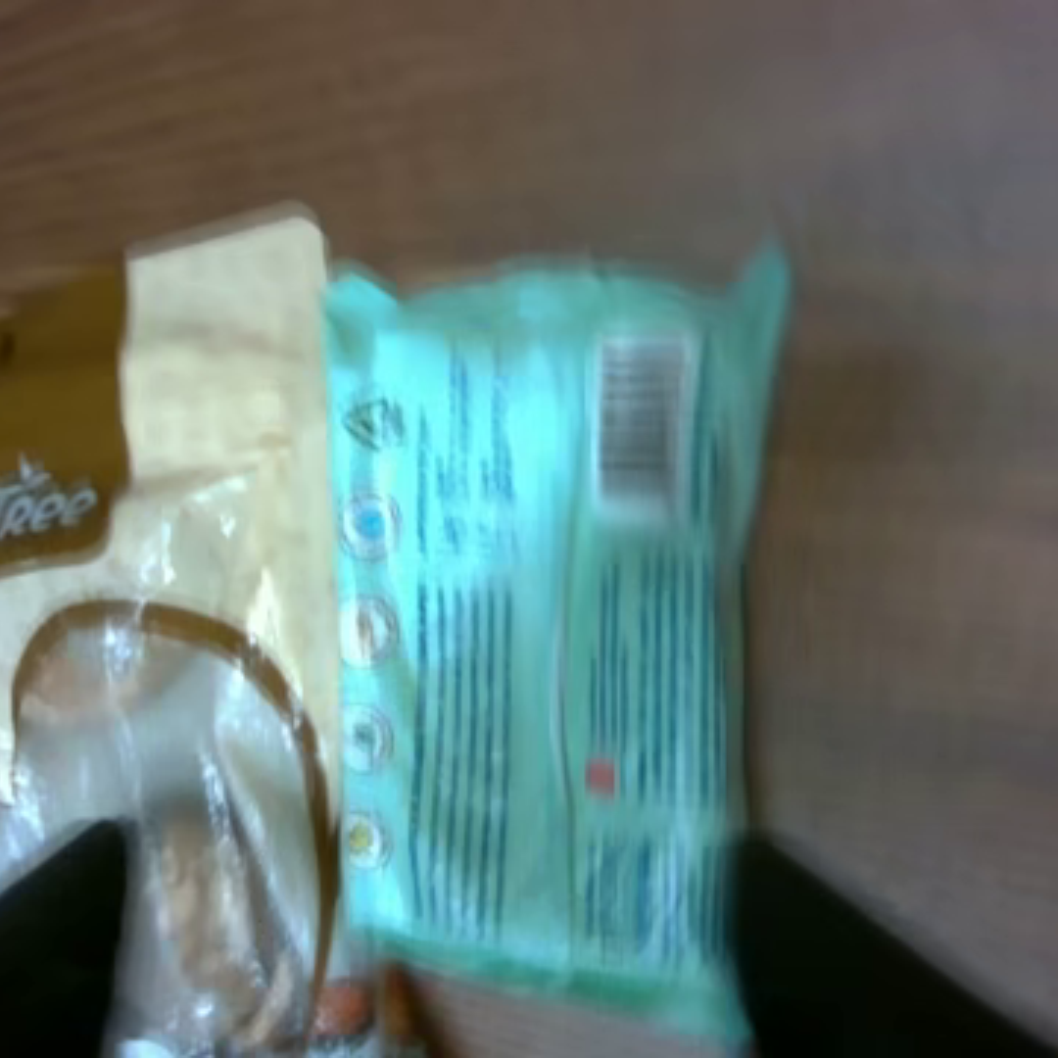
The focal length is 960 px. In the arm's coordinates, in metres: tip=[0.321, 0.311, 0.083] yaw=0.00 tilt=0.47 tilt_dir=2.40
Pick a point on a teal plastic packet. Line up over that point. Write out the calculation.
Teal plastic packet: pixel (551, 392)
Where the gripper would land: (576, 696)
Offset right in the image ≈ -0.004 m
Offset up in the image ≈ 0.049 m
Image right, in the arm's axes = (cos(yaw), sin(yaw)) = (cos(0.00), sin(0.00)) = (1.000, 0.000)
Image up, in the arm's axes = (-sin(yaw), cos(yaw)) = (0.000, 1.000)
Move = offset right × image right + offset up × image up = -0.004 × (1.000, 0.000) + 0.049 × (0.000, 1.000) = (-0.004, 0.049) m
Target = tip + move = (0.321, 0.311) + (-0.004, 0.049) = (0.317, 0.360) m
Length of the move = √((-0.004)² + 0.049²) = 0.049 m
Lined up to begin with (within 0.02 m)? 0.049 ≥ 0.02, so no
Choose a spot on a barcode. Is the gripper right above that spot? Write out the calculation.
Barcode: pixel (642, 439)
Where the gripper would land: (576, 696)
Offset right in the image ≈ 0.010 m
Offset up in the image ≈ 0.042 m
Image right, in the arm's axes = (cos(yaw), sin(yaw)) = (cos(0.00), sin(0.00)) = (1.000, 0.000)
Image up, in the arm's axes = (-sin(yaw), cos(yaw)) = (0.000, 1.000)
Move = offset right × image right + offset up × image up = 0.010 × (1.000, 0.000) + 0.042 × (0.000, 1.000) = (0.010, 0.042) m
Target = tip + move = (0.321, 0.311) + (0.010, 0.042) = (0.331, 0.353) m
Length of the move = √(0.010² + 0.042²) = 0.043 m
Lined up (within 0.02 m)? 0.043 ≥ 0.02, so no
